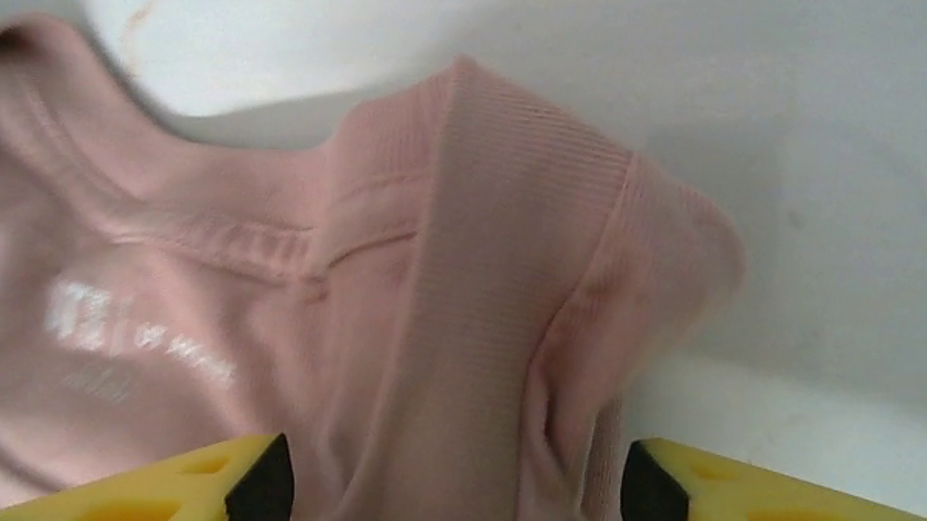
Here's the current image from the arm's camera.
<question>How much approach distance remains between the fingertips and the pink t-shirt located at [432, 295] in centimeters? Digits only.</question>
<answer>0.5</answer>
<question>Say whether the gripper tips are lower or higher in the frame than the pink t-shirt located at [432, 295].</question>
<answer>lower</answer>
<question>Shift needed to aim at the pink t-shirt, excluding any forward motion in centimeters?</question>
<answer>0.4 to the left, then 2.8 up</answer>
